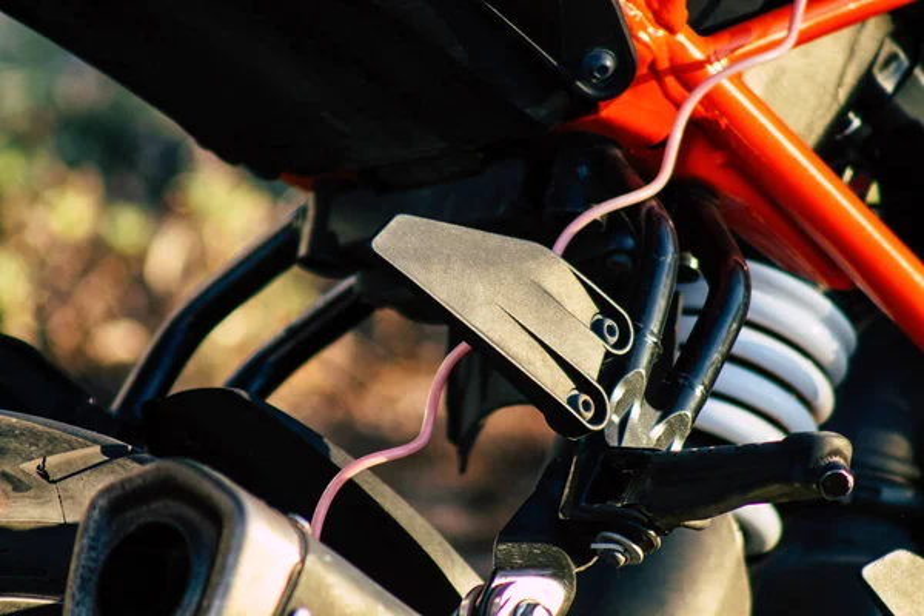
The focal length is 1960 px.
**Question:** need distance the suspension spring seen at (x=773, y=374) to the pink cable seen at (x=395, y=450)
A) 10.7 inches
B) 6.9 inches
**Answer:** A

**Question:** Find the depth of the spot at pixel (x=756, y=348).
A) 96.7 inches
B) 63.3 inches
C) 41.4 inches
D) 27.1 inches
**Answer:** C

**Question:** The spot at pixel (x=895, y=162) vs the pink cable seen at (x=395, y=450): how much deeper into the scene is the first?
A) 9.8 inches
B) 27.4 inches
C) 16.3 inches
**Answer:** A

